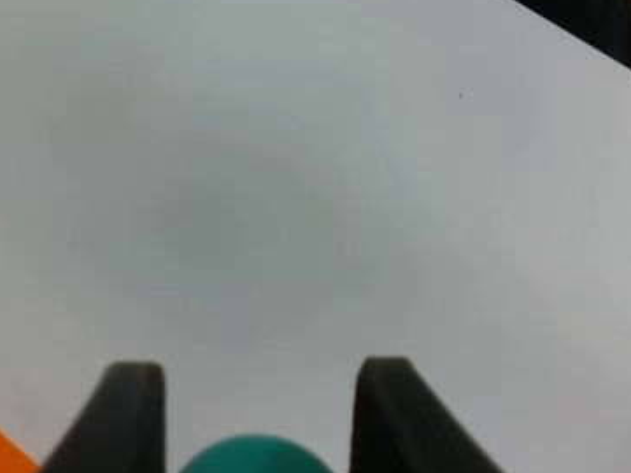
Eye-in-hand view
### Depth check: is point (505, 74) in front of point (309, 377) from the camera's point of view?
no

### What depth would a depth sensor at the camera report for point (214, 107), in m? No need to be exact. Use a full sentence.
The z-distance from the camera to point (214, 107) is 0.58 meters.

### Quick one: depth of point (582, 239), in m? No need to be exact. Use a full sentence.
The distance from the camera to point (582, 239) comes out to 0.59 meters.

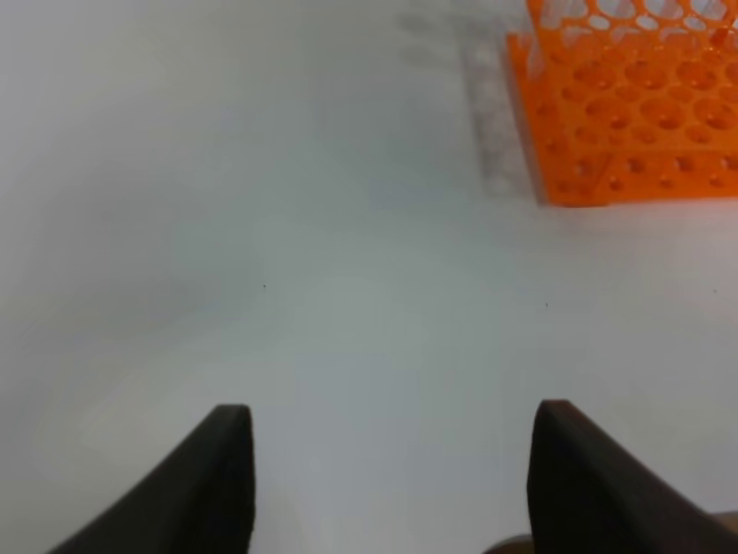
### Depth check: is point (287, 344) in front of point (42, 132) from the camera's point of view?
yes

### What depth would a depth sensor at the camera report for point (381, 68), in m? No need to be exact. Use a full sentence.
The z-distance from the camera to point (381, 68) is 0.53 meters.

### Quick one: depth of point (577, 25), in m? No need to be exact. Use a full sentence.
The distance from the camera to point (577, 25) comes out to 0.50 meters.

